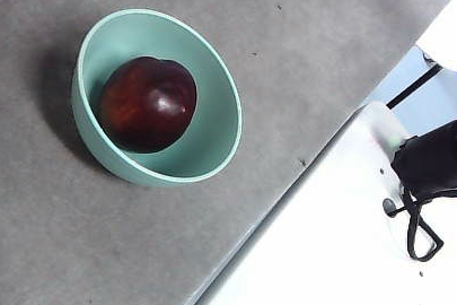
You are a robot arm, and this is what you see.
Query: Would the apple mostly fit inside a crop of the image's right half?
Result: No.
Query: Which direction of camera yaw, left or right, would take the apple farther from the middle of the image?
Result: Right.
